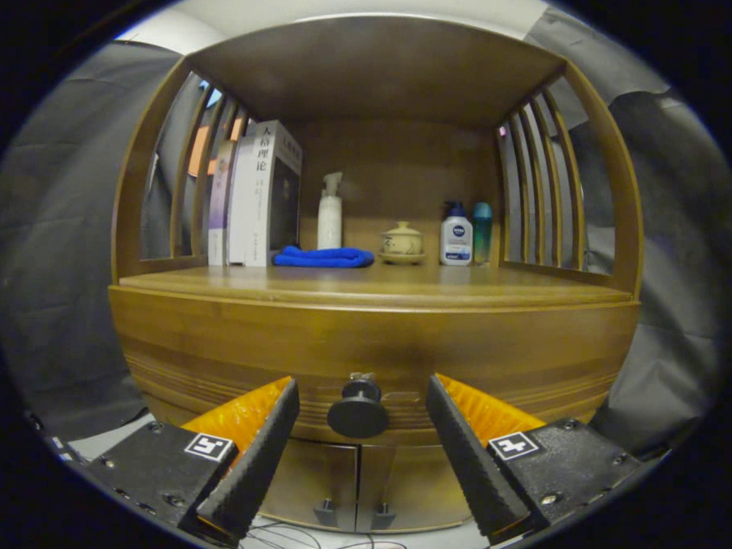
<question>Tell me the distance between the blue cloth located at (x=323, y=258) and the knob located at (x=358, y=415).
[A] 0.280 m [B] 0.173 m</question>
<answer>A</answer>
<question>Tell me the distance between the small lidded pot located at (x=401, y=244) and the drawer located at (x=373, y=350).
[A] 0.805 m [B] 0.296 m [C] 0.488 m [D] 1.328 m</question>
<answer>B</answer>
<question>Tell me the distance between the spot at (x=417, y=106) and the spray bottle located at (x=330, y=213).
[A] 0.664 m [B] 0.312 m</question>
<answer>B</answer>
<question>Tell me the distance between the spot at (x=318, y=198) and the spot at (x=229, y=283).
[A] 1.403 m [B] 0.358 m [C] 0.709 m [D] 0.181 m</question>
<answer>B</answer>
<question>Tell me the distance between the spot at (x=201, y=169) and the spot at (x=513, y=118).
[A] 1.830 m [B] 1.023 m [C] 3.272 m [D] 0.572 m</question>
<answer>D</answer>
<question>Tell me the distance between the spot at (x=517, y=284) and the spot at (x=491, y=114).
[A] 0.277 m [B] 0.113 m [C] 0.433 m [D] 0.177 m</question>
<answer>C</answer>
